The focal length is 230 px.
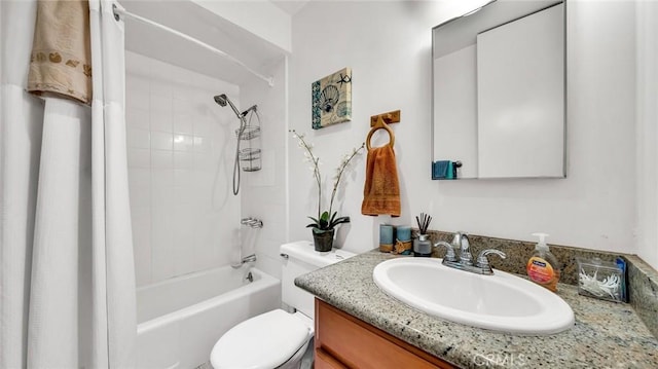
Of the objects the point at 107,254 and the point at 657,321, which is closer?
the point at 657,321

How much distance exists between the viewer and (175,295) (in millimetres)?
1777

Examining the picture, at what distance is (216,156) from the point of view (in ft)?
6.90

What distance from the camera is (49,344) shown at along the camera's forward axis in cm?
74

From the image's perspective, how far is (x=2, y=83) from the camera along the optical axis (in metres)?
0.72

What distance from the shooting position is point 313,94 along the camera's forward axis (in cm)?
147

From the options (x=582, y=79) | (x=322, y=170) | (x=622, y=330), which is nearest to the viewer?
(x=622, y=330)

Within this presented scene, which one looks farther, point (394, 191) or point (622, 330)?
point (394, 191)

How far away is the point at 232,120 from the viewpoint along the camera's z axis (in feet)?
7.11

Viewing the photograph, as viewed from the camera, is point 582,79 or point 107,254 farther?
point 107,254

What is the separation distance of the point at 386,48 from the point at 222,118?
1.61 metres

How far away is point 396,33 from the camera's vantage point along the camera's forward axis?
1.10 metres

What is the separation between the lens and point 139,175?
5.60 ft

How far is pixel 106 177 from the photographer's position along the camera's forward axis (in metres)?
0.85

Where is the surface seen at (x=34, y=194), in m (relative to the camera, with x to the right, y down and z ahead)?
(-1.00, 0.03, 0.77)

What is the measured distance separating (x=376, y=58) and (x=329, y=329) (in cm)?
122

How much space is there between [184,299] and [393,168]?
6.28ft

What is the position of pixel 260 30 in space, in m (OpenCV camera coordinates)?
(-0.45, -1.02, 1.50)

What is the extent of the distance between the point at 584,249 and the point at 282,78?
1828 mm

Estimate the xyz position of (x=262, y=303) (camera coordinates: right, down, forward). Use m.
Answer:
(-0.46, 0.82, 1.57)

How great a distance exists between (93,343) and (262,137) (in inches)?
58.8

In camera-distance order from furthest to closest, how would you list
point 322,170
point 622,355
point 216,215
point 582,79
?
point 216,215
point 322,170
point 582,79
point 622,355

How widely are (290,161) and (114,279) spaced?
1.10 metres
